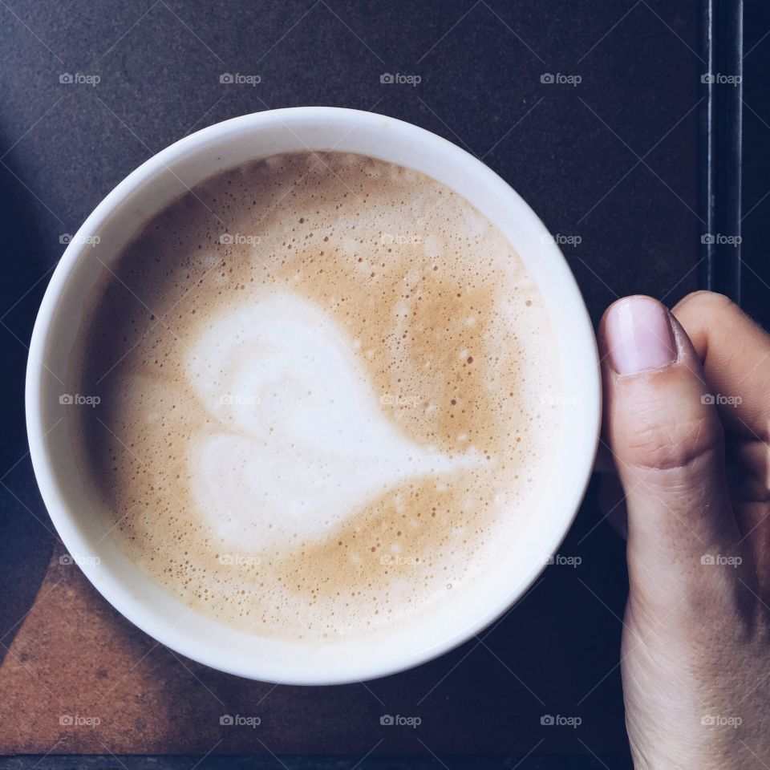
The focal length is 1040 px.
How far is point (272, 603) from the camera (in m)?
0.200
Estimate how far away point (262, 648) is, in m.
0.197
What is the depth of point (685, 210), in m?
0.225
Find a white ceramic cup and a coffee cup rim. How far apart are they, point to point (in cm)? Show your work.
White ceramic cup: pixel (127, 227), depth ≈ 19.4 cm
Coffee cup rim: pixel (50, 331), depth ≈ 18.8 cm
Offset across the image ≈ 2.3 cm
Depth offset = 19.4 − 18.8 = 0.6 cm
Straight-line distance = √(offset across the image² + depth offset²) = √(2.3² + 0.6²) = 2.4 cm
